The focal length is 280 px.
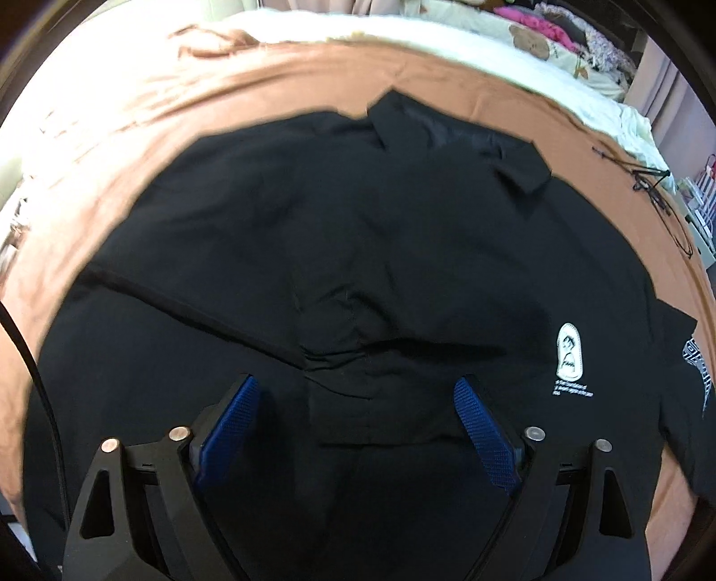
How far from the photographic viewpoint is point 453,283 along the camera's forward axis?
0.445 feet

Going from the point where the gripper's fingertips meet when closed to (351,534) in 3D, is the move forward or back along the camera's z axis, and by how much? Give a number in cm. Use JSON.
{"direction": "back", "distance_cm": 3.4}

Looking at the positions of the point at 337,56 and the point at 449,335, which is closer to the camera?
the point at 449,335

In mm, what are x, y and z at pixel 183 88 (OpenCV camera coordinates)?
(-341, -410, 350)

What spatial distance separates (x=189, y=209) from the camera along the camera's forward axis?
14.4 centimetres

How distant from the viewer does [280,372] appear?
12.6cm

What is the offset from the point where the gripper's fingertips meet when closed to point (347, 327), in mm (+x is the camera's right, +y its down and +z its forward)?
(-7, -24, 2)

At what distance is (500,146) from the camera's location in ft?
0.752

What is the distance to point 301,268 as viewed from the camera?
14.4 centimetres

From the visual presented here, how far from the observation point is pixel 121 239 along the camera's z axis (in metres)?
0.131

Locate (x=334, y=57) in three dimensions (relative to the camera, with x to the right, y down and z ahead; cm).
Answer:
(-5.3, -48.4, 41.1)

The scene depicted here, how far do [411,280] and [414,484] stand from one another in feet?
0.318

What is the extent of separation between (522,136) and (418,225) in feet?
1.121

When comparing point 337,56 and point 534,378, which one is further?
point 337,56

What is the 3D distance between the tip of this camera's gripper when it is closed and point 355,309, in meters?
0.033

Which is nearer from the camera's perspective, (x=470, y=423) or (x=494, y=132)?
(x=470, y=423)

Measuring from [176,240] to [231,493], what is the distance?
5.37 inches

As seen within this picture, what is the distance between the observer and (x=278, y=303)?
0.449 feet

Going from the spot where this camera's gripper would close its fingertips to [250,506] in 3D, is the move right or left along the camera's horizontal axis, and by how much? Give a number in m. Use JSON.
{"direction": "left", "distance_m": 0.050}

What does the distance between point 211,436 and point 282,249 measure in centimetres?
10.5

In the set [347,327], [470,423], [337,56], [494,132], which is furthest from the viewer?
[337,56]

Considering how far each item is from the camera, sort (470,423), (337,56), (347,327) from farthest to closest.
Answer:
(337,56)
(347,327)
(470,423)

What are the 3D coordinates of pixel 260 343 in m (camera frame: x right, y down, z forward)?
(-0.047, 0.020, 0.127)

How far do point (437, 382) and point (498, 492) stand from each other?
6.8cm

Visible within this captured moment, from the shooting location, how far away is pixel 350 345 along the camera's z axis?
0.129 m

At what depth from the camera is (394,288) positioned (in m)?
0.135
